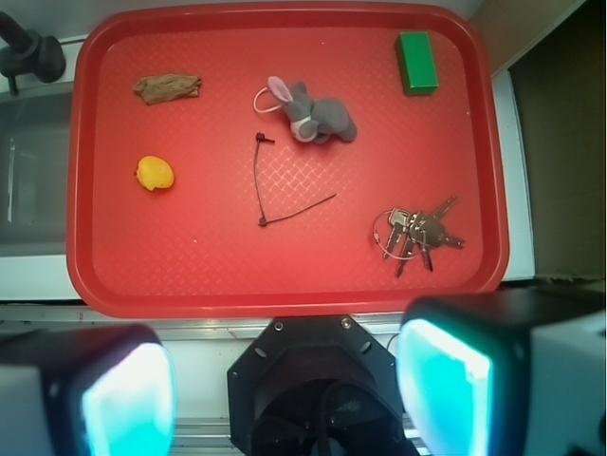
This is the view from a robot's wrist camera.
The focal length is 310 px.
The estimated width of the brown scrap at (165, 87) is 1 inch.
The z-distance from the camera to the gray animal at (319, 119) is 10 inches.
